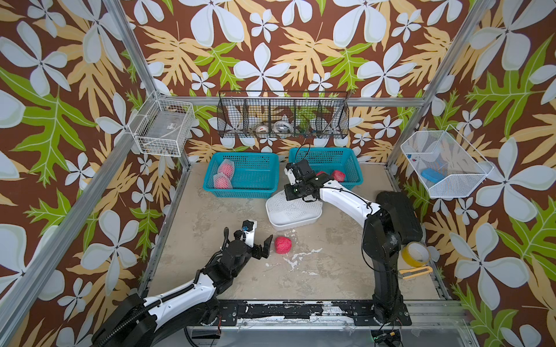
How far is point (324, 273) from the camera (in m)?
0.85
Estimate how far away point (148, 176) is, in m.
0.92
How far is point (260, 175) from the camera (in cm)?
117.4
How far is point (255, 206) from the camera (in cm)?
105.7
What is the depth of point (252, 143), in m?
1.16
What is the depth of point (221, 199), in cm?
107.4
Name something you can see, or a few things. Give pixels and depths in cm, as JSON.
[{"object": "blue object in basket", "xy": [431, 175], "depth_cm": 80.2}, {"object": "tape roll in wire basket", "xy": [260, 129], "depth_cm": 98.0}, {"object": "silver object in wire basket", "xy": [283, 127], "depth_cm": 98.7}]
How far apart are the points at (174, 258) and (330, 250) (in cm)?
66.0
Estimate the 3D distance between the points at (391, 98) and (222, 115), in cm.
77.6
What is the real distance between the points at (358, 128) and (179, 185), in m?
1.02
